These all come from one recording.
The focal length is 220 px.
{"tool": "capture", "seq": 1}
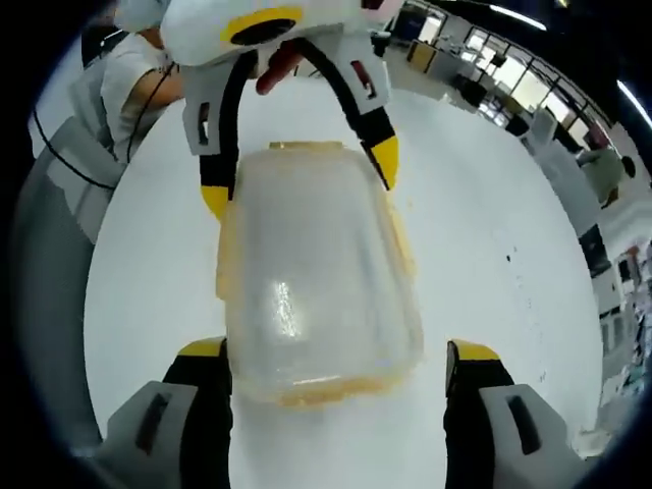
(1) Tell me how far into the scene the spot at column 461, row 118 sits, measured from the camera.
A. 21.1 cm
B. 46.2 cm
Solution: B
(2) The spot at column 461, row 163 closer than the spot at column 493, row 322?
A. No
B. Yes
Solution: A
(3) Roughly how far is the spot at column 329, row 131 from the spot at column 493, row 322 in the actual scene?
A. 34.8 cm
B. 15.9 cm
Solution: A
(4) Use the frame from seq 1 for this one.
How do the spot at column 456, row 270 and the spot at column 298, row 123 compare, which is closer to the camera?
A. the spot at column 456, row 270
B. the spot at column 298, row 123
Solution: A
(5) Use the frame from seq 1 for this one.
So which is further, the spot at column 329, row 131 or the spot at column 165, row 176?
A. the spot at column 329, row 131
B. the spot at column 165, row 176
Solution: A
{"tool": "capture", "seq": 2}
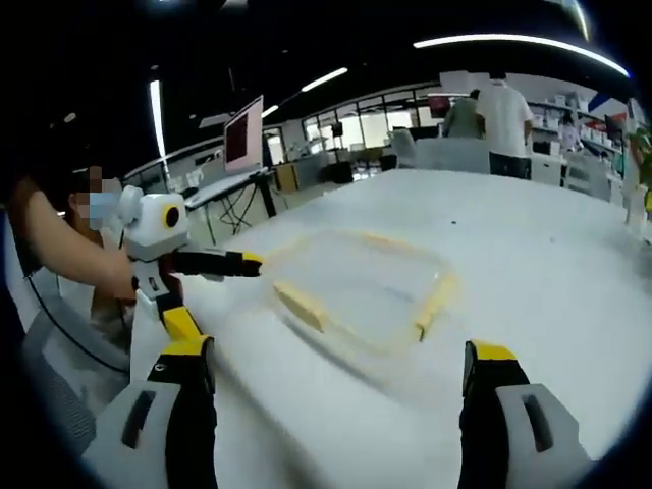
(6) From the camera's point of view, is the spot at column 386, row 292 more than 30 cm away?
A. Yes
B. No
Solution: B
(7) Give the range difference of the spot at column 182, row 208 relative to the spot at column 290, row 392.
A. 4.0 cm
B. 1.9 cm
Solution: A
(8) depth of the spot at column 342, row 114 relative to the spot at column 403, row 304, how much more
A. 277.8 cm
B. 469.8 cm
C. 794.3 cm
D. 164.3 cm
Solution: B
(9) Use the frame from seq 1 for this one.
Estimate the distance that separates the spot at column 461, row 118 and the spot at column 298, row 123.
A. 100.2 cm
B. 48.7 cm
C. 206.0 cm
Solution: B
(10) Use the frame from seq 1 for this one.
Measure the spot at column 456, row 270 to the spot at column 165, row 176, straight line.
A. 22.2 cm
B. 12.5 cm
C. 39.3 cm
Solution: C
